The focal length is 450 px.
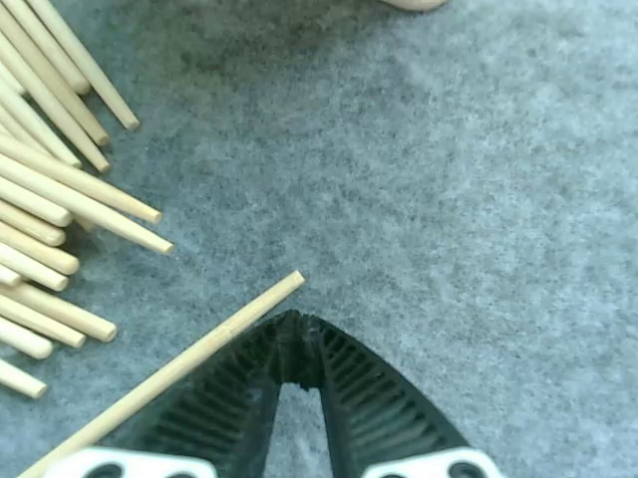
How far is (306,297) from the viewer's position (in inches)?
5.52

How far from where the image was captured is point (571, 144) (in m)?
0.153

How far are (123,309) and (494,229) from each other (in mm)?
120

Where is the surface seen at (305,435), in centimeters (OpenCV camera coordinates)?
(-0.7, 5.8, 13.3)

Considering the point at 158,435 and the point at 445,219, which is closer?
the point at 158,435

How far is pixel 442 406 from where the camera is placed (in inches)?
5.39

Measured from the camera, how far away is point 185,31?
0.506 ft

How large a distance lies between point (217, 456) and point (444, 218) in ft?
0.327

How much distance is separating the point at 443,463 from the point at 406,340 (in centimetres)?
6.6

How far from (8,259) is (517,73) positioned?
172mm

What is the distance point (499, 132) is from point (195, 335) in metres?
0.119

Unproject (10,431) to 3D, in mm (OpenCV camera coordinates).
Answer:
(-94, 56, 131)

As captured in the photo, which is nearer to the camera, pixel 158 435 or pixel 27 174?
pixel 158 435

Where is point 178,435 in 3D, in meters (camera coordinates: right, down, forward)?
(-0.027, 0.035, 0.080)

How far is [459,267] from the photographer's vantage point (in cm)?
14.4

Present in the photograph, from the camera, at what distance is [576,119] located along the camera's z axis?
0.506 ft

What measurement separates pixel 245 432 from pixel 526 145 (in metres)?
0.126

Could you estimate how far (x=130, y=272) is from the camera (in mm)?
140

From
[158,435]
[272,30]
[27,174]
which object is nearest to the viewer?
[158,435]

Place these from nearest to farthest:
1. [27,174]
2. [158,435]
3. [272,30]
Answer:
[158,435] < [27,174] < [272,30]

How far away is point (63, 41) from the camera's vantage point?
0.148m

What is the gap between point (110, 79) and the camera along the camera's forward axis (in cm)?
15.0

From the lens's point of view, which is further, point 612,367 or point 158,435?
point 612,367
